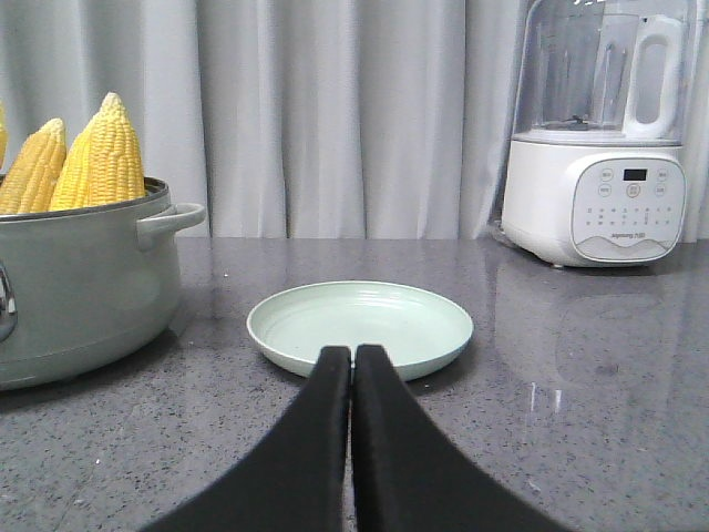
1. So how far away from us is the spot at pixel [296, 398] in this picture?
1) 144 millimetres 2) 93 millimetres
2) 93 millimetres
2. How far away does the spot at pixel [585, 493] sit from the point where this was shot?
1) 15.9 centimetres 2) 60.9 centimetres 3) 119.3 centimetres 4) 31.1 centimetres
4) 31.1 centimetres
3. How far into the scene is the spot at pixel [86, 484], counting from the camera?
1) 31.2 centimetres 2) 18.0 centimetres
1) 31.2 centimetres
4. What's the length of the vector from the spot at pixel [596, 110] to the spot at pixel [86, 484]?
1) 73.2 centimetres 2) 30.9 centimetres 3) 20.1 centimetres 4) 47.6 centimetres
1) 73.2 centimetres
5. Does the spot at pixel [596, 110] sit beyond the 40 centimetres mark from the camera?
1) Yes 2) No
1) Yes
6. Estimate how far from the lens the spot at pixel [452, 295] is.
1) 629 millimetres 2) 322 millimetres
1) 629 millimetres
